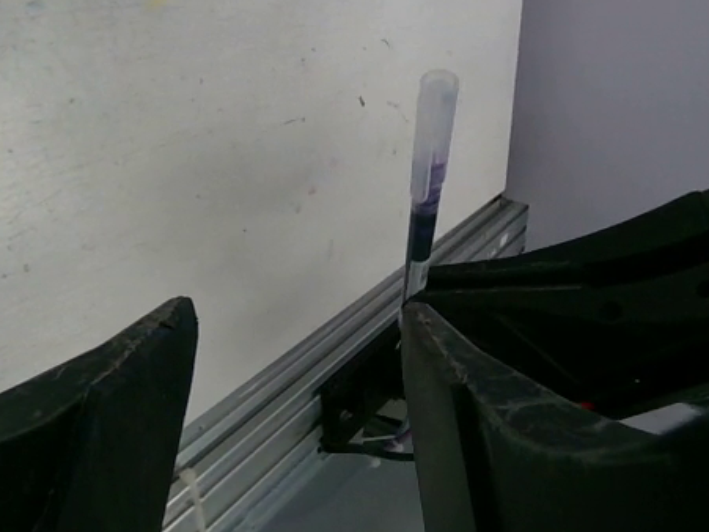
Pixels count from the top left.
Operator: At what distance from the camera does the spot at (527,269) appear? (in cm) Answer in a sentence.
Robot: Relative to the camera, the spot at (527,269) sits at a depth of 25.6 cm.
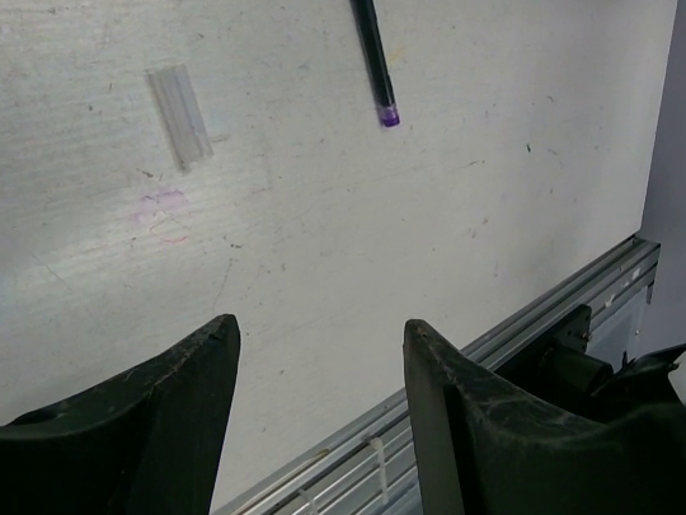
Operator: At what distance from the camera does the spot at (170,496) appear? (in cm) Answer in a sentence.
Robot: Relative to the camera, the spot at (170,496) sits at a depth of 9.3 cm.
